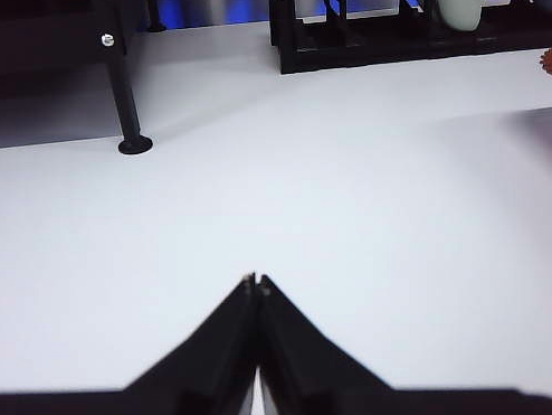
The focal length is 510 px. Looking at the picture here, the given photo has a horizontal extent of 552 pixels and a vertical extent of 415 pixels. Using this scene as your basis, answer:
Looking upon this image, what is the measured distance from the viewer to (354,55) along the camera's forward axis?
0.549 meters

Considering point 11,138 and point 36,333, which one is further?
point 11,138

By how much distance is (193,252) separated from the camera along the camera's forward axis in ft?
1.015

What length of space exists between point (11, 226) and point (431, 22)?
0.460 metres

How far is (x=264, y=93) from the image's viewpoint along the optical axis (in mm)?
507

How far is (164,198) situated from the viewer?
358 millimetres

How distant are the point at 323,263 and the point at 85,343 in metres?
0.135

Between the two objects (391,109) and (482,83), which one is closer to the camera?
(391,109)

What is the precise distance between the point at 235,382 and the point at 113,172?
1.071 feet

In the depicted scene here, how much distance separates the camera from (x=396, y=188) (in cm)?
35.6

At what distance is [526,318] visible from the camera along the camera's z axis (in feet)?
0.846

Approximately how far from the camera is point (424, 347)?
9.70 inches

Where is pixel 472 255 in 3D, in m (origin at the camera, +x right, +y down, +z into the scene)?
(0.112, 0.027, 0.296)

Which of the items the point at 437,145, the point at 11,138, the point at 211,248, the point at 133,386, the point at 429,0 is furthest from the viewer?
the point at 429,0

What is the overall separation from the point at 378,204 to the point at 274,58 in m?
0.314

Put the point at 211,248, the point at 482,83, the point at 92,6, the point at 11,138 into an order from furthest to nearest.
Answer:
the point at 482,83, the point at 11,138, the point at 92,6, the point at 211,248

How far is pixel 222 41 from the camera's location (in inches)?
25.82

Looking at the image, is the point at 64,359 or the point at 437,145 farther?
the point at 437,145

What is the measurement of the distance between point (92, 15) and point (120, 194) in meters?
0.126

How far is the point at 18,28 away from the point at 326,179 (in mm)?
238

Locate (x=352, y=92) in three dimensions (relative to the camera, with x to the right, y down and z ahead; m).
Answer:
(0.075, -0.113, 0.498)

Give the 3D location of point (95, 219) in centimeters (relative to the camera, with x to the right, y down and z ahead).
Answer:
(-12.3, 0.8, 34.1)

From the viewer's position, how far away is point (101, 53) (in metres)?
0.360
